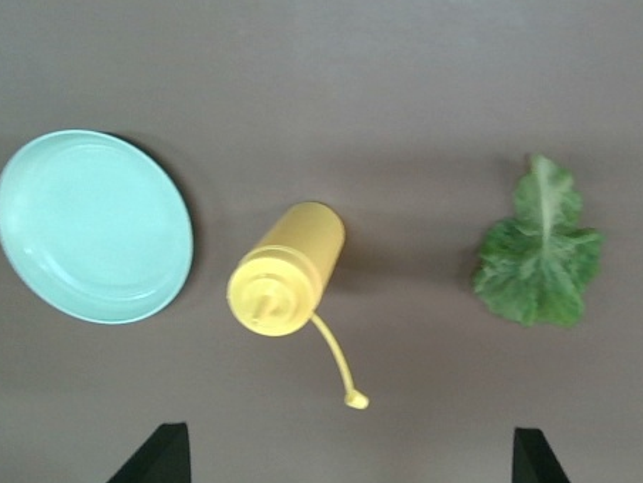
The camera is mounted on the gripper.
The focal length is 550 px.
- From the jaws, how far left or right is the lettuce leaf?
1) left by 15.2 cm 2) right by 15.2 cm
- 2) right by 15.2 cm
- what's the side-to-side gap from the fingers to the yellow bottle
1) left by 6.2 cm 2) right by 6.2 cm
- 1) left by 6.2 cm
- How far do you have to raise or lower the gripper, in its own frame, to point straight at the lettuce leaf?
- Up by 0.8 cm
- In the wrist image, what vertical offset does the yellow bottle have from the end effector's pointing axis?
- Up by 1.1 cm
